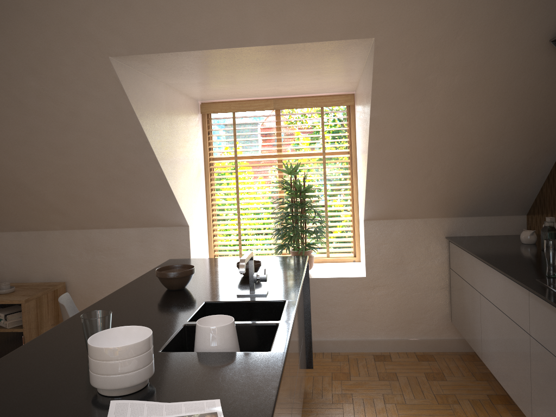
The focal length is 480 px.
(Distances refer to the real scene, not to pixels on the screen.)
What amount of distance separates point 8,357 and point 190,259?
68.6 inches

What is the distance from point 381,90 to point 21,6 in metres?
1.96

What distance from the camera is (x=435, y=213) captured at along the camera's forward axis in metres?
3.79

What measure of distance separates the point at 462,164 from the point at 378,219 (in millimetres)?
841

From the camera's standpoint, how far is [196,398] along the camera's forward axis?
131 cm

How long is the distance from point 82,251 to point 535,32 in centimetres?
370

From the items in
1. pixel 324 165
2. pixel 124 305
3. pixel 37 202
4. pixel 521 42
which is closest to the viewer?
pixel 124 305

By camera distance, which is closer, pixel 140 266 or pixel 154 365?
pixel 154 365

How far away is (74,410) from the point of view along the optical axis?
4.19ft

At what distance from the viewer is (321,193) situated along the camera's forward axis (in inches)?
176

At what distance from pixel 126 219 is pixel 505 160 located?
293 cm

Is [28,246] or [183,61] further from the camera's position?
[28,246]

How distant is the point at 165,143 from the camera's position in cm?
355

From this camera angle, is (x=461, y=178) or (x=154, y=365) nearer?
(x=154, y=365)

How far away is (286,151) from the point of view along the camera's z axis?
461 centimetres

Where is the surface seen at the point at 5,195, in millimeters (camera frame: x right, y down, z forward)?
(-2143, 60, 3778)

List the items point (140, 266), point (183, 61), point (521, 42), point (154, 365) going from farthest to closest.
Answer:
point (140, 266), point (183, 61), point (521, 42), point (154, 365)

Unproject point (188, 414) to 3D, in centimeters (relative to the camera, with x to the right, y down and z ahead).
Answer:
(-23, 57, 121)

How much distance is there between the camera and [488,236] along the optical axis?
375 cm

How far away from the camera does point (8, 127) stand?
124 inches

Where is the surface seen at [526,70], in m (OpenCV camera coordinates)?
(1.37, -0.65, 2.65)

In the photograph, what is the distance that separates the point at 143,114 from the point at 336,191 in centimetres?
204

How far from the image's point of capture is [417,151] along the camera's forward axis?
3212mm
